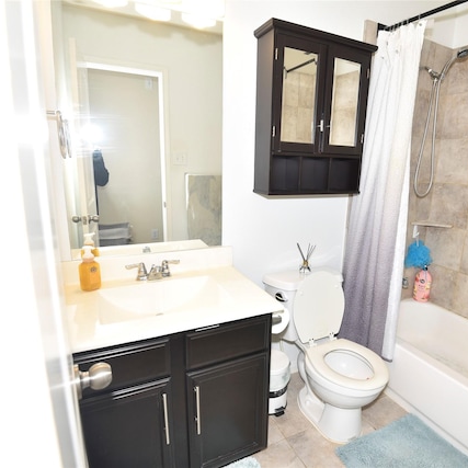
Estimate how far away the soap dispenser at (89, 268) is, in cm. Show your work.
Endpoints: (87, 245), (90, 291)
Real span ≈ 20.0 cm
Apparent span = sqrt((90 - 87)^2 + (291 - 245)^2) = 46 px
Focal length ≈ 330 px
Depth = focal length * real span / apparent span = 330 * 20.0 / 46 = 143.5 cm
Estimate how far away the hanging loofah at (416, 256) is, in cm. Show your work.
Endpoints: (418, 239), (418, 268)
Real span ≈ 20.9 cm
Apparent span = 268 - 239 = 29 px
Depth = focal length * real span / apparent span = 330 * 20.9 / 29 = 237.8 cm
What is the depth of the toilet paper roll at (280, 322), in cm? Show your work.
Endpoints: (283, 307), (281, 333)
Real span ≈ 11.9 cm
Apparent span = sqrt((283 - 281)^2 + (333 - 307)^2) = 26 px
Depth = focal length * real span / apparent span = 330 * 11.9 / 26 = 151.0 cm
